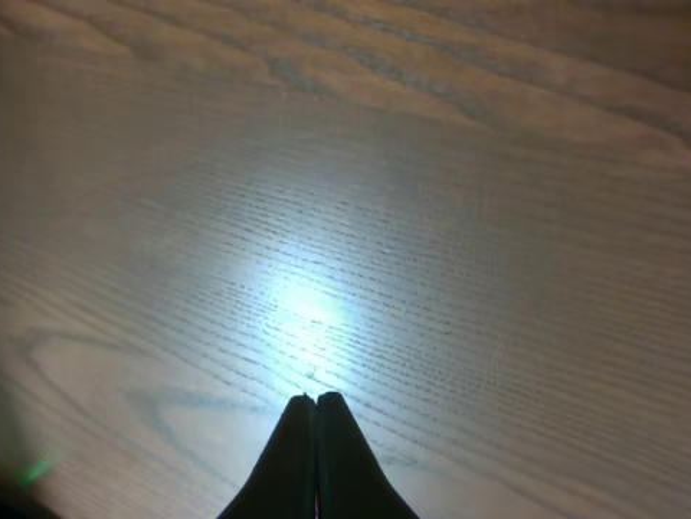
The surface at (255, 336) is at a depth of 11 inches.
Measured from the camera, the farther of the surface at (251, 325) and the surface at (601, 92) is the surface at (251, 325).
Seen from the camera, the surface at (353, 214) lies at a depth of 9 inches.
Measured from the camera, the surface at (308, 188) is 9 inches away.
